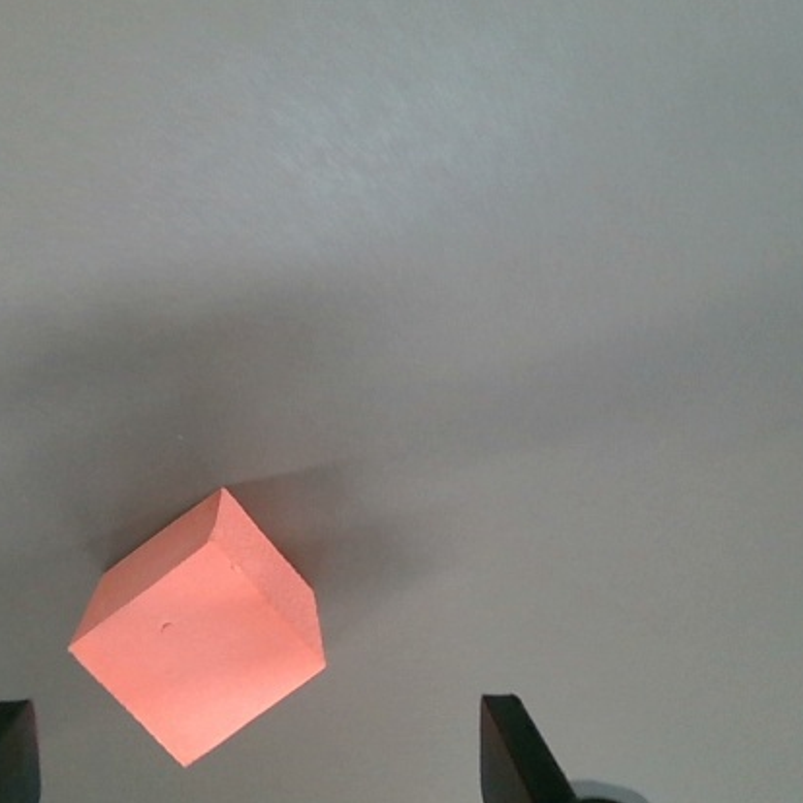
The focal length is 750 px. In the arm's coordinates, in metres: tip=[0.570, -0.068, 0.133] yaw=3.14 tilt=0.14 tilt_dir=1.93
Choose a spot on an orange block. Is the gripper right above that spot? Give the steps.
Orange block: at (196, 627)
Spot straight below the gripper: (260, 503)
Offset right in the picture ≈ -0.022 m
Offset up in the picture ≈ -0.023 m
Picture right, in the arm's axes = (cos(yaw), sin(yaw)) = (cos(3.14), sin(3.14)) = (-1.000, 0.002)
Picture up, in the arm's axes = (-sin(yaw), cos(yaw)) = (-0.002, -1.000)
Move = offset right · picture right + offset up · picture up = -0.022 · (-1.000, 0.002) + (-0.023) · (-0.002, -1.000) = (0.022, 0.023) m
New position = tip + move = (0.570, -0.068) + (0.022, 0.023) = (0.592, -0.045) m
Length of the move = √(0.022² + 0.023²) = 0.032 m
Lined up (within 0.02 m)? 0.032 ≥ 0.02, so no
